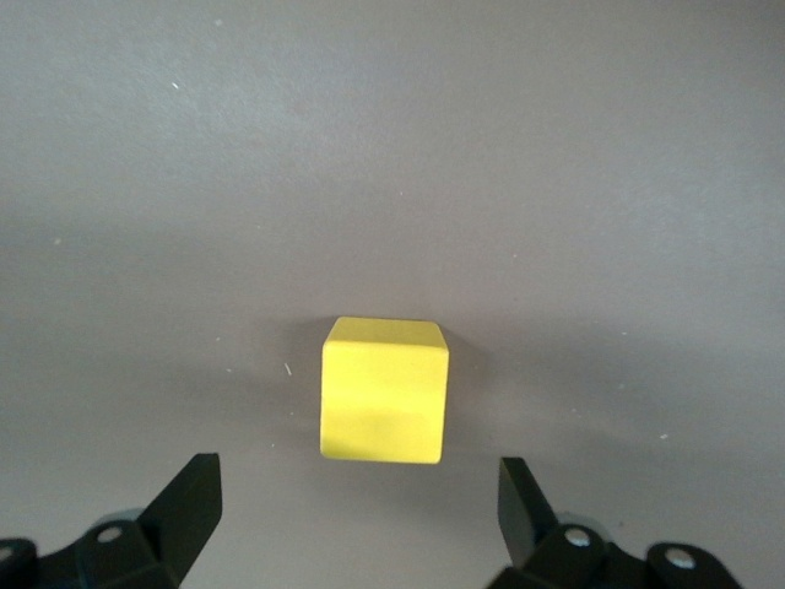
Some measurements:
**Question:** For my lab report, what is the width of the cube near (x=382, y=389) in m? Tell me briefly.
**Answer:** It's about 0.049 metres across.

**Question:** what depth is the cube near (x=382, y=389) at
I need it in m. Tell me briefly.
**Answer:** That's 0.185 metres.

